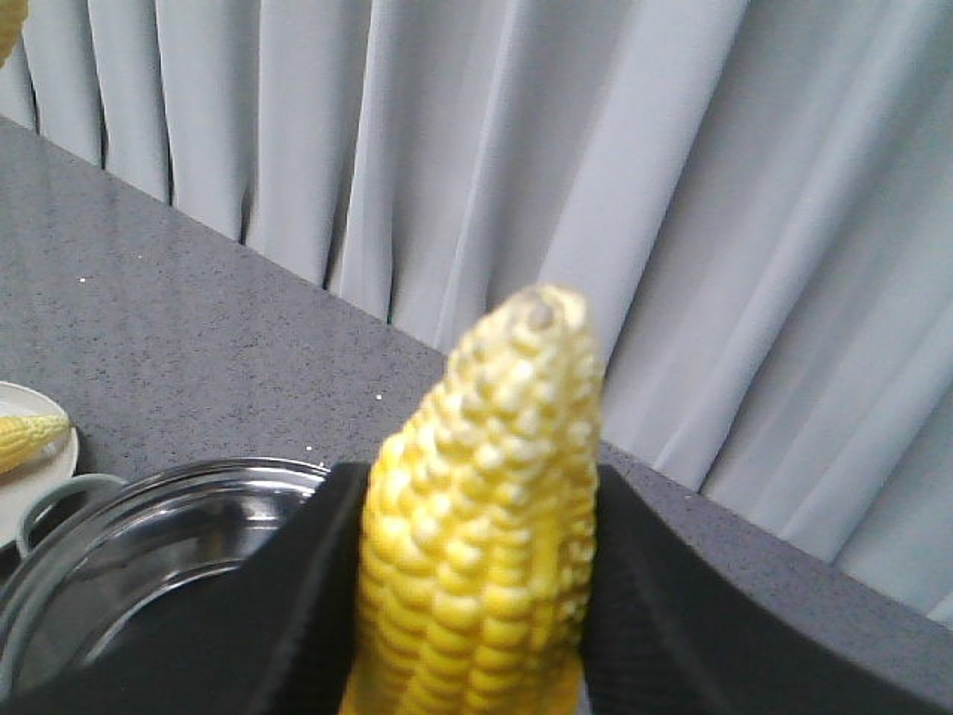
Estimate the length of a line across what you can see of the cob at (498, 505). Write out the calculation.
Physical size ≈ 3.1 cm
Edge pixels: (369, 492), (594, 515)
Apparent size = sqrt((594 - 369)^2 + (515 - 492)^2) = 226 px
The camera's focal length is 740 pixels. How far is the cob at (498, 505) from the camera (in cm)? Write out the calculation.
Depth = focal length * physical size / apparent size = 740 * 3.1 / 226 = 10.2 cm
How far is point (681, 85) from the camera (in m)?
0.528
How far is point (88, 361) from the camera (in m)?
0.692
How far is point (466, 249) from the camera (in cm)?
69.1
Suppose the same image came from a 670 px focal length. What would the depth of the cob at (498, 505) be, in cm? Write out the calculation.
Depth = focal length * physical size / apparent size = 670 * 3.1 / 226 = 9.2 cm
